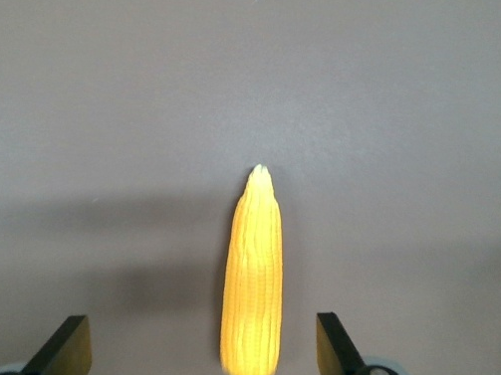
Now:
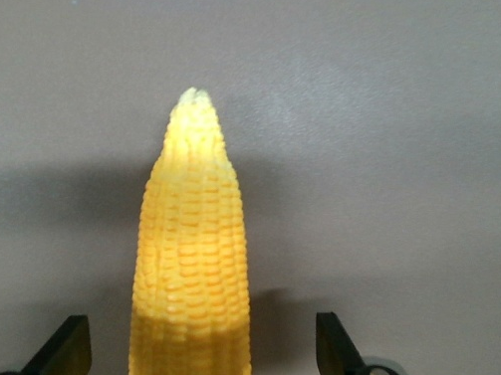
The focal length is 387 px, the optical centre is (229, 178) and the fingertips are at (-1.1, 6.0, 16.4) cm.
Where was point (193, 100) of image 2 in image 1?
[260, 171]
